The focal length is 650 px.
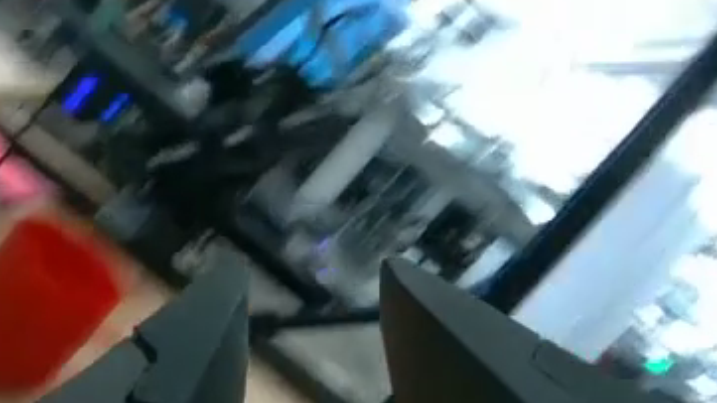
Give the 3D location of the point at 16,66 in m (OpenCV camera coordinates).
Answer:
(-0.270, -0.107, 0.469)

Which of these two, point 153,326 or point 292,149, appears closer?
point 153,326

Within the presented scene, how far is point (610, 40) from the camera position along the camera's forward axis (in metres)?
3.83

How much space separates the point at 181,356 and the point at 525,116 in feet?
12.95

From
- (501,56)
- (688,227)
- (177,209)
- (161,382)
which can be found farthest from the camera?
(501,56)

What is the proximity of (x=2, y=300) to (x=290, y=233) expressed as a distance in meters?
0.97

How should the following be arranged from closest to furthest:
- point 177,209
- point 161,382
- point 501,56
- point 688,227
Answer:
point 161,382 → point 177,209 → point 688,227 → point 501,56

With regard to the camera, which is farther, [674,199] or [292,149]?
[674,199]

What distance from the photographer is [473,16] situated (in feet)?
12.69

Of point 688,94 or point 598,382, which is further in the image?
point 688,94

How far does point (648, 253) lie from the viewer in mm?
2544

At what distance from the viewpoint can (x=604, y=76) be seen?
3.78 meters

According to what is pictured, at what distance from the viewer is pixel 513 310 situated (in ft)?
2.72

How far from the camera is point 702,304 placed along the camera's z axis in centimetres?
297.2

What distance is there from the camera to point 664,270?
2.54 metres

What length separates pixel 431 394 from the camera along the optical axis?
0.09 metres

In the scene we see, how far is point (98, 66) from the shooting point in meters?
1.13

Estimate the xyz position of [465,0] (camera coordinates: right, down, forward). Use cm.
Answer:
(61.2, -118.1, 386.6)

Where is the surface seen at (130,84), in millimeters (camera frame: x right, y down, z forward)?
(-420, -215, 1124)

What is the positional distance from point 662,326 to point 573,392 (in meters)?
3.23

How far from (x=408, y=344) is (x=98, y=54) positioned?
1188 millimetres

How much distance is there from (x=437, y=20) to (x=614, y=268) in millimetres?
1932

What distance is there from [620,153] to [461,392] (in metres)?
0.80
